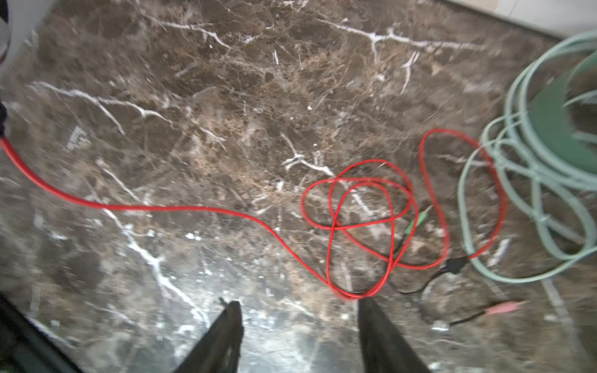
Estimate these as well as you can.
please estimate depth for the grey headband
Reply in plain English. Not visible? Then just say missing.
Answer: missing
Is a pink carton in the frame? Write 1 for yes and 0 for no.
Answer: 0
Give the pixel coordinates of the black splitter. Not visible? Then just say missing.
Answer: (455, 263)
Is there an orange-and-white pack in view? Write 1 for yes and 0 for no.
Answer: 0
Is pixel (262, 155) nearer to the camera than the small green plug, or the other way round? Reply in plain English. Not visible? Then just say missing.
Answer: Of the small green plug and pixel (262, 155), the shallower in depth is the small green plug.
